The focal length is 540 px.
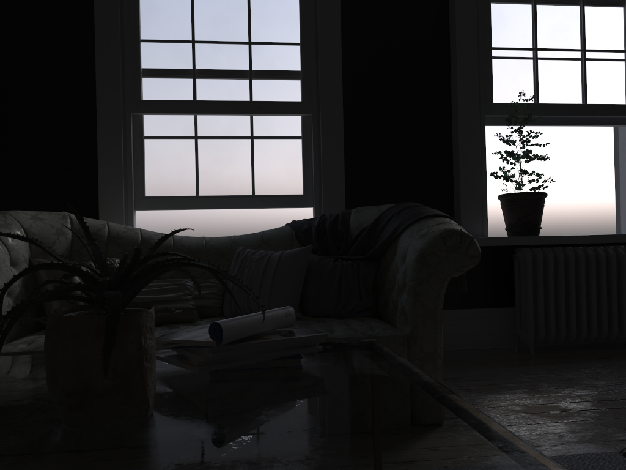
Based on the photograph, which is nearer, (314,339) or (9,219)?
(314,339)

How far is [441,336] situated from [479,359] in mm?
1517

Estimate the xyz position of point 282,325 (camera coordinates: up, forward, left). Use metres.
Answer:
(-0.21, 1.41, 0.08)

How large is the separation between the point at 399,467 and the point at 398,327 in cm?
214

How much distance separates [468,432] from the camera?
2.81 feet

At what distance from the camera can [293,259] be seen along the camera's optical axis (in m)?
3.24

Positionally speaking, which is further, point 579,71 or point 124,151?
point 579,71

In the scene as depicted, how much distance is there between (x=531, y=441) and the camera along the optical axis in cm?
235

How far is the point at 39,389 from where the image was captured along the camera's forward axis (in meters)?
1.20

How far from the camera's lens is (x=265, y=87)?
165 inches

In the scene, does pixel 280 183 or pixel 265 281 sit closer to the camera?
pixel 265 281

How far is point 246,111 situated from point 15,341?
231 cm

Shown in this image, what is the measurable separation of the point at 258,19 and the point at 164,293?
2.34 m

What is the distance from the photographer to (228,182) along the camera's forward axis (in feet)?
13.8

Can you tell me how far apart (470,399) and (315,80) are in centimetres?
260

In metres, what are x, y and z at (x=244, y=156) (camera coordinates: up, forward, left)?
(0.70, 4.23, 0.53)

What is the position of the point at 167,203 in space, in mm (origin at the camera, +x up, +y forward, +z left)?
(322, 4124, 1105)

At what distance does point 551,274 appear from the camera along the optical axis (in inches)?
164

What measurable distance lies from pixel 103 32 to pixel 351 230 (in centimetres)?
237

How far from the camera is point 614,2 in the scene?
4.56 metres

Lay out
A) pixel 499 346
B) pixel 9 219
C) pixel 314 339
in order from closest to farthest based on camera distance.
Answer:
pixel 314 339 < pixel 9 219 < pixel 499 346

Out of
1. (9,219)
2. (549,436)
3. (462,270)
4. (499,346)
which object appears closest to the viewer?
(549,436)

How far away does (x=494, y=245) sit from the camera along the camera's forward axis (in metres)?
4.20
